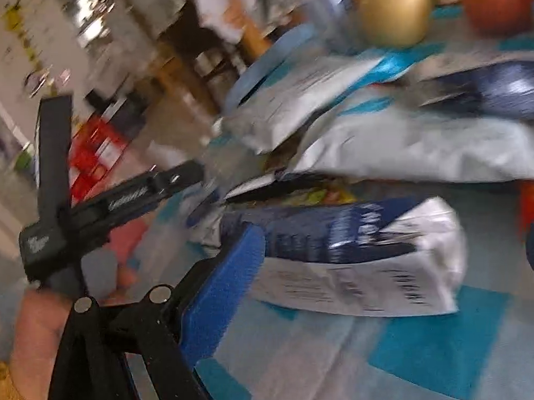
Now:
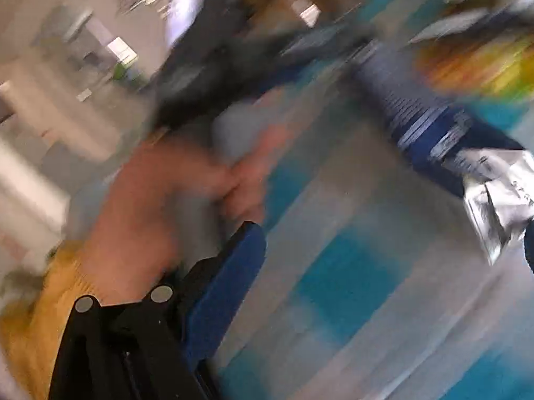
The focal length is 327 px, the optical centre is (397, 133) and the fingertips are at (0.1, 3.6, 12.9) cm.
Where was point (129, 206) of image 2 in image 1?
[35, 335]
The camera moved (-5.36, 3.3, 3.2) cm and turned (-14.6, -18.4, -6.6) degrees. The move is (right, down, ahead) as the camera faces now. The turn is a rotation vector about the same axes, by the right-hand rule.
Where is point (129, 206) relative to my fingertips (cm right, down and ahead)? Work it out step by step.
Match in image 1: (35, 335)
Lens distortion: too large to triangulate
Depth ≈ 12.8 cm
Right of the camera ≈ -14.5 cm
Down from the camera ≈ 3.9 cm
Offset = (right, down, depth) - fingertips = (-14.5, 3.9, 12.8) - (0.1, 3.6, 12.9) = (-14.6, 0.3, -0.1) cm
Between the fingers? no
